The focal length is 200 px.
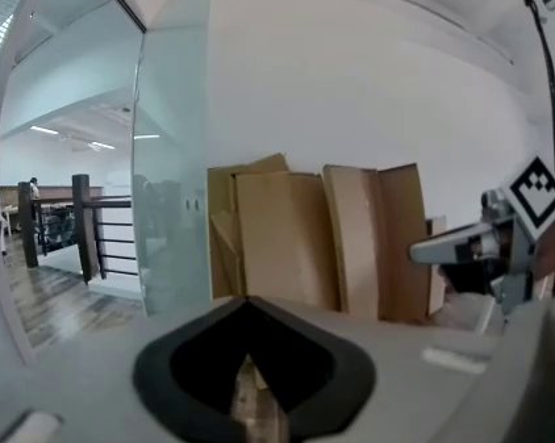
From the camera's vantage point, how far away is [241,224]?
1028 millimetres

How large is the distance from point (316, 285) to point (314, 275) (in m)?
0.060

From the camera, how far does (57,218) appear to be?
2.042 metres

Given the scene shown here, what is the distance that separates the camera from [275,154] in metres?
1.301

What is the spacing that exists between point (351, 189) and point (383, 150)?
1.785 ft

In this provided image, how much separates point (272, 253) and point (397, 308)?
1115mm

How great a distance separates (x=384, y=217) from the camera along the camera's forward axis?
1429 mm

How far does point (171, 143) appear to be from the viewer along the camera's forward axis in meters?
0.670

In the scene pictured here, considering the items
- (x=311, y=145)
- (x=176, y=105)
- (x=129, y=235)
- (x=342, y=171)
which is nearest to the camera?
(x=176, y=105)

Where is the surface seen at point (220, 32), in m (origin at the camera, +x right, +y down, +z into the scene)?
(-0.404, -1.571, 1.166)

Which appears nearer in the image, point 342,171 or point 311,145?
point 342,171

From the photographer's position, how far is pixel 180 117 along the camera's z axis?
61.6 cm

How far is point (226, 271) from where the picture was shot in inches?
46.00

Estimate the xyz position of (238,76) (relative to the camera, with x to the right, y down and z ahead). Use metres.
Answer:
(-0.250, -1.069, 1.218)

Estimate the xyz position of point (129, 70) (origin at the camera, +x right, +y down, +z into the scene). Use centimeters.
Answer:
(-136.9, -145.5, 123.2)

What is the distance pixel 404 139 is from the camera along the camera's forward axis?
1395 mm

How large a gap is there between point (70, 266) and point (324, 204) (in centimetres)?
310.7

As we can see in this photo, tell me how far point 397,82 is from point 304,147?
3.436 feet

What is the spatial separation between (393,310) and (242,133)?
1.721m

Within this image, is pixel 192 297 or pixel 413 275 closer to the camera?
pixel 192 297

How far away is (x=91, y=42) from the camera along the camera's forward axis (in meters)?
1.058

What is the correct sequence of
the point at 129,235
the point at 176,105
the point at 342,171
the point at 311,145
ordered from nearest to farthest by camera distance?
the point at 176,105, the point at 342,171, the point at 311,145, the point at 129,235
